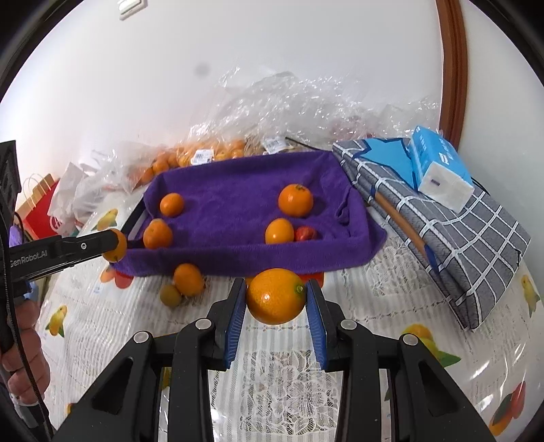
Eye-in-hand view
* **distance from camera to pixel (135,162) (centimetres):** 35
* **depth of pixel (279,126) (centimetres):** 39
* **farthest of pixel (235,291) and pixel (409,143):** pixel (409,143)
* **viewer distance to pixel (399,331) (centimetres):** 15
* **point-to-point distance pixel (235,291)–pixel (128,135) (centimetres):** 62
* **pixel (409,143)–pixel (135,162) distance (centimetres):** 56
